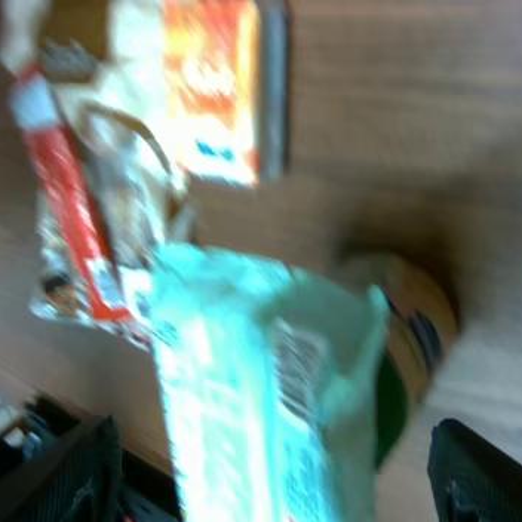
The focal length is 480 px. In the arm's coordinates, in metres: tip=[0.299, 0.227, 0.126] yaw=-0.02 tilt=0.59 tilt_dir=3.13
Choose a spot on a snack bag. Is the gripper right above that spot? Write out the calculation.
Snack bag: at (269, 341)
Where the gripper would land: (356, 355)
Gap right in the image ≈ -0.020 m
Gap up in the image ≈ 0.002 m
Image right, in the arm's axes = (cos(yaw), sin(yaw)) = (cos(-0.02), sin(-0.02)) = (1.000, -0.020)
Image up, in the arm's axes = (-sin(yaw), cos(yaw)) = (0.020, 1.000)
Move = gap right * image right + gap up * image up = -0.020 * (1.000, -0.020) + 0.002 * (0.020, 1.000) = (-0.020, 0.002) m
New position = tip + move = (0.299, 0.227) + (-0.020, 0.002) = (0.279, 0.229) m
Distance to move = sqrt((-0.020)^2 + 0.002^2) = 0.02010 m
Lined up (within 0.02 m)? 0.02010 >= 0.02, so no
